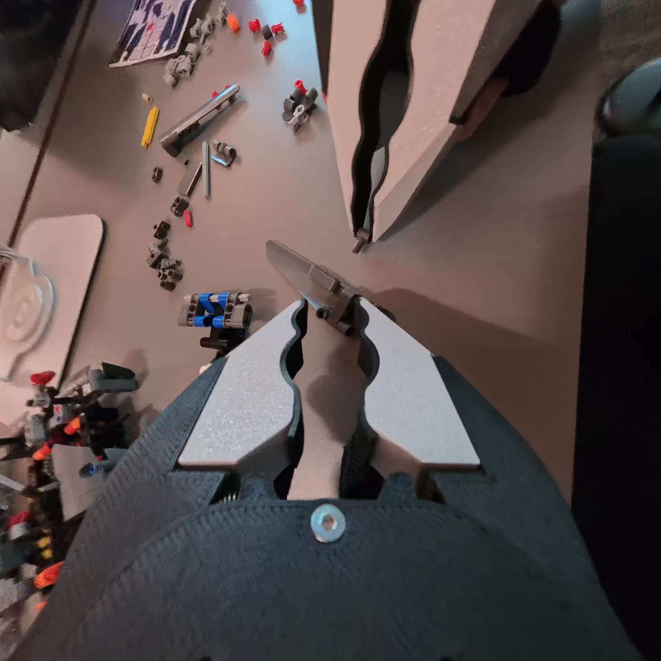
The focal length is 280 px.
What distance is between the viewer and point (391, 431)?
2.73 inches

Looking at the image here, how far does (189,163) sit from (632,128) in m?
1.14

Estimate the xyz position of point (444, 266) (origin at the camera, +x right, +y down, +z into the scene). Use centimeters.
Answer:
(6.2, -3.5, 15.1)

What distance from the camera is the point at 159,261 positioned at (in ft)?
0.77

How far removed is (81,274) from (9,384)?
14.3 cm

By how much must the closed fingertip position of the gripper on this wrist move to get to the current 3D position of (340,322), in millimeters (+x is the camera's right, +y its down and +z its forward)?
(5, 11, 1)

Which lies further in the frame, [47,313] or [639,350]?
[47,313]

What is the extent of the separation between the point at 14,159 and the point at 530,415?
0.69 meters

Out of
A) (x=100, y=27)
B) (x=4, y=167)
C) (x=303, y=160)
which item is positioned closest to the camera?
(x=303, y=160)

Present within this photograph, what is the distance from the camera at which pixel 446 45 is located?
3.84 inches

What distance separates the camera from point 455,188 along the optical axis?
0.16 metres

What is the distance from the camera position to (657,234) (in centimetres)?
11.9

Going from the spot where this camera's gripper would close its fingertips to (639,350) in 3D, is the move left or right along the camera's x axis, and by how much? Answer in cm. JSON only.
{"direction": "right", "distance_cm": 12.7}

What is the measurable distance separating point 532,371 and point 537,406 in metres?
0.01

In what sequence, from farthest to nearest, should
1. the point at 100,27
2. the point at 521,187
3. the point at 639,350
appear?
1. the point at 100,27
2. the point at 521,187
3. the point at 639,350

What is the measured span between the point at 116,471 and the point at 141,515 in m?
0.01

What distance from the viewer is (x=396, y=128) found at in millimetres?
151

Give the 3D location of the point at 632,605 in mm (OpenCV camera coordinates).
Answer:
(111, 101, 102)

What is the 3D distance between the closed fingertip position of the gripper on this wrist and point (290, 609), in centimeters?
12.5

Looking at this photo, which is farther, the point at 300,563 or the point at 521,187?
the point at 521,187

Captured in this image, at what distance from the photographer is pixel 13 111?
393 millimetres

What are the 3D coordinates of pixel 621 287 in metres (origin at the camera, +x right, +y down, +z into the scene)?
(0.126, -0.019, 0.120)

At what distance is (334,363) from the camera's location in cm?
16.4

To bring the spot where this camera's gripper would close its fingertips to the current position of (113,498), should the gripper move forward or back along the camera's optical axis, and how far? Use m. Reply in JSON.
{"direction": "back", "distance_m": 0.095}

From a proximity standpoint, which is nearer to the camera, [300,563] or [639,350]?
[300,563]

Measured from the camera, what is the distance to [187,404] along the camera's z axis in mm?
77

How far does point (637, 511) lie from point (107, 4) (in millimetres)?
737
